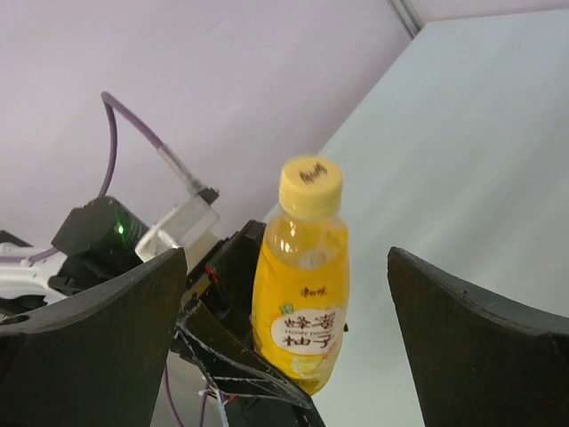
Query: In the sentence 'the yellow cap near (x=311, y=180) is ___ than the yellow bottle near (x=300, y=291)', which word makes the sentence false, smaller or bigger? Format: JSON
Result: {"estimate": "bigger"}
Query: In pixel coordinates where y counts downward from the top row, which of the yellow cap near (x=311, y=180) or the yellow bottle near (x=300, y=291) has the larger y value? Format: JSON
Result: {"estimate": "the yellow bottle"}
